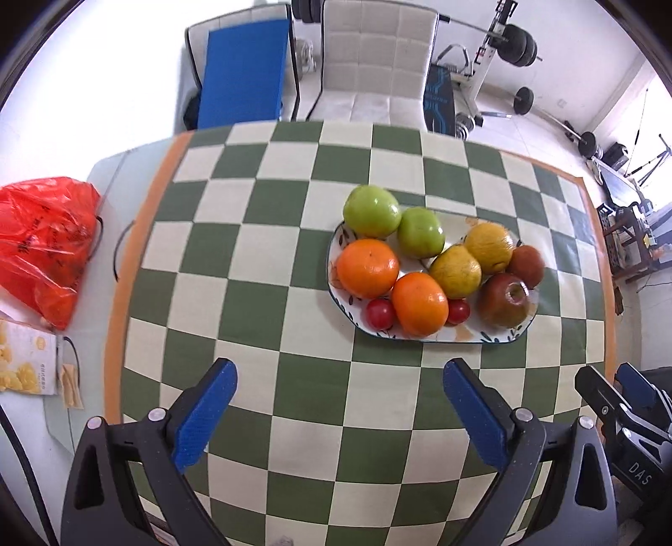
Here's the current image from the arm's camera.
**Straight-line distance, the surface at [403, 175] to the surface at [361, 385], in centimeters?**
The distance is about 27.6 centimeters.

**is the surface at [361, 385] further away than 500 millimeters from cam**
No

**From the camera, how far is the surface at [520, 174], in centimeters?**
33.8 centimeters or so.

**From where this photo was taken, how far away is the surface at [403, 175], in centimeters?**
32.7 centimeters, roughly.

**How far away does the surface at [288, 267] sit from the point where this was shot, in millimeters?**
293 millimeters from the camera.

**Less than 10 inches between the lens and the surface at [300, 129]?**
No

